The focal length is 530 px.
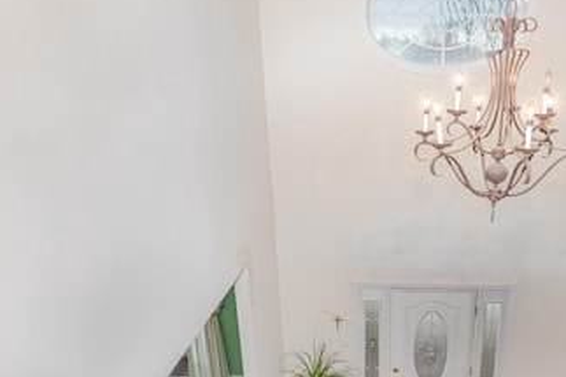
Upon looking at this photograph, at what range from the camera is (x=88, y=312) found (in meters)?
2.00

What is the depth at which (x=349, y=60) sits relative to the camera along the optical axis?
4394mm

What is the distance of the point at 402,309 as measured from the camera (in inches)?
194

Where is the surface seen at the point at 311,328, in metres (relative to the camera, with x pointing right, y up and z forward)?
(0.28, -1.36, 5.09)

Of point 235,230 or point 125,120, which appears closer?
point 125,120

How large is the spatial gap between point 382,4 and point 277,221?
201cm

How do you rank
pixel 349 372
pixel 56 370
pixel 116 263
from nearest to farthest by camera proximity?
pixel 56 370 < pixel 116 263 < pixel 349 372

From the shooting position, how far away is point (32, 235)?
174 centimetres

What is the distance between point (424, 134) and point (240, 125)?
6.01 feet

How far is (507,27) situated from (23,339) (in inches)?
84.2

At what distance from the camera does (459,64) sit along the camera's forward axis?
4.31 m

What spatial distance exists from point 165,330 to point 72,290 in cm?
76

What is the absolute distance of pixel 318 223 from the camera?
481 centimetres

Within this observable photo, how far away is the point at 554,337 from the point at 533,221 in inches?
47.7

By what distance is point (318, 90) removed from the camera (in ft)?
14.8

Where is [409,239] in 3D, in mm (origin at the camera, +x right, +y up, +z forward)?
(1140, -457, 4667)

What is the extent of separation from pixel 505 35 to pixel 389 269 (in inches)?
113

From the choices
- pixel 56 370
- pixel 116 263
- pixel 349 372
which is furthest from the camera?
pixel 349 372

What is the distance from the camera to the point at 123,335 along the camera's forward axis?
2.22m

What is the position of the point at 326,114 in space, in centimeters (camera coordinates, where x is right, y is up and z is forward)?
(39, 60, 454)

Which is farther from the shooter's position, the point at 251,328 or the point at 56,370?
the point at 251,328

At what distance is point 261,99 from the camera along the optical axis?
14.6 ft

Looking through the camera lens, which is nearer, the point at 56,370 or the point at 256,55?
the point at 56,370
